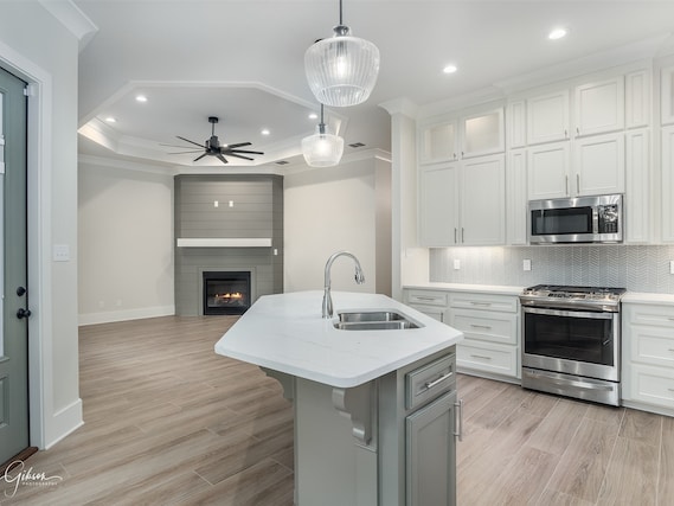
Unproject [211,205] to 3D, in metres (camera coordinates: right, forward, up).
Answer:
(-2.44, 7.16, 0.92)

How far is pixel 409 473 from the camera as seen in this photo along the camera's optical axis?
1.35 metres

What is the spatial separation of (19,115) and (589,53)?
423 centimetres

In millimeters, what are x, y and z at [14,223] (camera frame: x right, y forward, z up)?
(-1910, 2144, 176)

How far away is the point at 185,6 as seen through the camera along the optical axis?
250 cm

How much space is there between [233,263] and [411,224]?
13.6ft

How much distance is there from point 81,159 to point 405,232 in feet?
17.7

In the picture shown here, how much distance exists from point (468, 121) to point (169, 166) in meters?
5.51

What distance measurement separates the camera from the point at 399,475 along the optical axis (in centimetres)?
133

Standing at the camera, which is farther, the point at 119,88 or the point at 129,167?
the point at 129,167

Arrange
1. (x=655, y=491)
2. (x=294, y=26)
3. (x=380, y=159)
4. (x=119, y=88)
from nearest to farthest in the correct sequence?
(x=655, y=491) → (x=294, y=26) → (x=119, y=88) → (x=380, y=159)

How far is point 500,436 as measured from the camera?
8.34 feet

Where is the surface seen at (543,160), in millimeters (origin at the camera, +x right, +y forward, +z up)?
(1907, 3566, 859)

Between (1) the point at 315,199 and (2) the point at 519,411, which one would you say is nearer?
(2) the point at 519,411

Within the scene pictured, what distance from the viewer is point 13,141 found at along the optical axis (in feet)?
7.01

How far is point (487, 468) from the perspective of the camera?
2176 millimetres

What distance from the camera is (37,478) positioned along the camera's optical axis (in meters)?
1.99

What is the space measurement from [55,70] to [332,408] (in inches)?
107

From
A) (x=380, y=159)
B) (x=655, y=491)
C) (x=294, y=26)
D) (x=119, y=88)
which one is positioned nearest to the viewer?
(x=655, y=491)

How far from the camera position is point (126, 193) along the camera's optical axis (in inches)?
258

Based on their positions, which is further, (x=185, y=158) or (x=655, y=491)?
(x=185, y=158)

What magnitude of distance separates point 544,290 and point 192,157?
6097 millimetres

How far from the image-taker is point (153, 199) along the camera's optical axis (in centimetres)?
695
